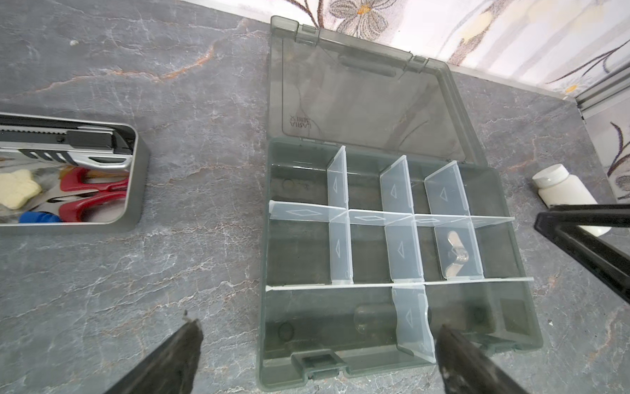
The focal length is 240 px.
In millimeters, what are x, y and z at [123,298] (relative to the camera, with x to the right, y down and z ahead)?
(-162, 81, 200)

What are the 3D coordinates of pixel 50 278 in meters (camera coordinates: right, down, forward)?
(-0.213, 0.062, 0.190)

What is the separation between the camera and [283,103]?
295 millimetres

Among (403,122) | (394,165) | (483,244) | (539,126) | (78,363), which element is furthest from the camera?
(539,126)

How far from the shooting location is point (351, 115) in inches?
12.87

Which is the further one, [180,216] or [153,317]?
[180,216]

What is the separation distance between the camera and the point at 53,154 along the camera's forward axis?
0.196 meters

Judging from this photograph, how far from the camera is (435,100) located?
1.251ft

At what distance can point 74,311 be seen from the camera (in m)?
0.189

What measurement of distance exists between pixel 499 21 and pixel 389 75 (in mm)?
223

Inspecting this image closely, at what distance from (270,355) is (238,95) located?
0.874 ft

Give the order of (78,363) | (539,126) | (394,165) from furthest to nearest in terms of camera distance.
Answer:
(539,126) → (394,165) → (78,363)

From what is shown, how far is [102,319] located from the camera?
0.630 ft

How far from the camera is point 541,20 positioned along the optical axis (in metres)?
0.405

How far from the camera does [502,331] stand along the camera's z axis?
275mm

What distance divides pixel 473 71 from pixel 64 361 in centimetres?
68.6

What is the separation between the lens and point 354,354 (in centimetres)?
23.1

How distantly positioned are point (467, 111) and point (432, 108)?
0.084 meters

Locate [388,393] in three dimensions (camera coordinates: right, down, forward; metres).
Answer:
(0.074, 0.185, 0.236)

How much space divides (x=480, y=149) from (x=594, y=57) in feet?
1.317

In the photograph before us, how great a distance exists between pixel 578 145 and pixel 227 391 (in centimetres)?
70.6

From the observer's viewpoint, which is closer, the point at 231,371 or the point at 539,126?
the point at 231,371

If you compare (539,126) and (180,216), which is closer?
(180,216)
